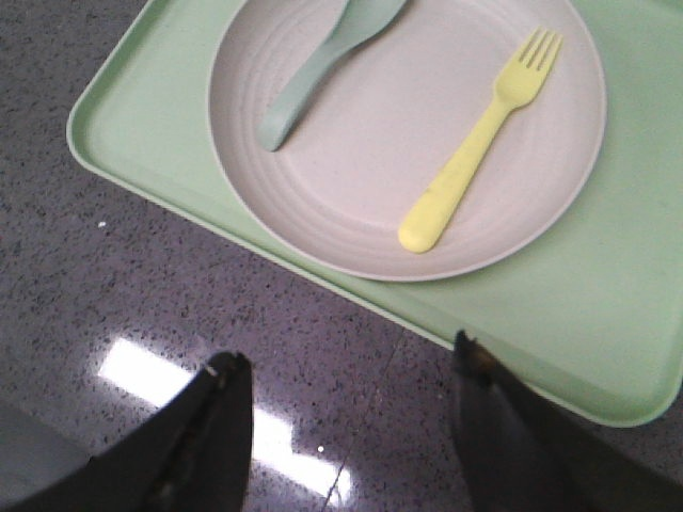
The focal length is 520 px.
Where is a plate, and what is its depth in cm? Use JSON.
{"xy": [397, 107], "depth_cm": 32.9}
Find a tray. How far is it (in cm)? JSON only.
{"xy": [580, 312], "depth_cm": 28.8}
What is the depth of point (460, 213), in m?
0.308
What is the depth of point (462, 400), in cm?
10.6
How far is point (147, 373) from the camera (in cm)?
29.5
